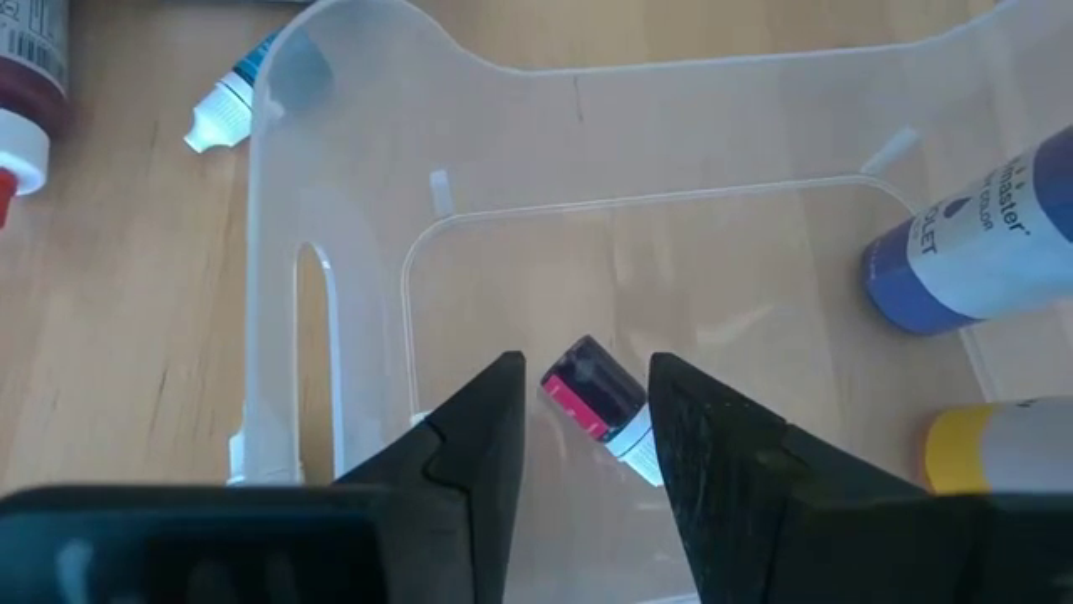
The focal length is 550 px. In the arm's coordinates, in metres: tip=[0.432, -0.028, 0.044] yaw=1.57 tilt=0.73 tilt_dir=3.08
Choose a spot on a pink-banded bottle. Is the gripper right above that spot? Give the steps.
Pink-banded bottle: at (579, 373)
Going straight down, the gripper lands at: (569, 422)
Offset right in the picture ≈ 0.003 m
Offset up in the picture ≈ 0.012 m
Picture right, in the arm's axes = (cos(yaw), sin(yaw)) = (cos(1.57), sin(1.57)) = (0.001, 1.000)
Picture up, in the arm's axes = (-sin(yaw), cos(yaw)) = (-1.000, 0.001)
Move = offset right * picture right + offset up * picture up = 0.003 * (0.001, 1.000) + 0.012 * (-1.000, 0.001) = (-0.012, 0.003) m
New position = tip + move = (0.432, -0.028) + (-0.012, 0.003) = (0.420, -0.025) m
Length of the move = sqrt((-0.012)^2 + 0.003^2) = 0.012 m
Lined up (within 0.02 m)? 0.012 < 0.02, so yes
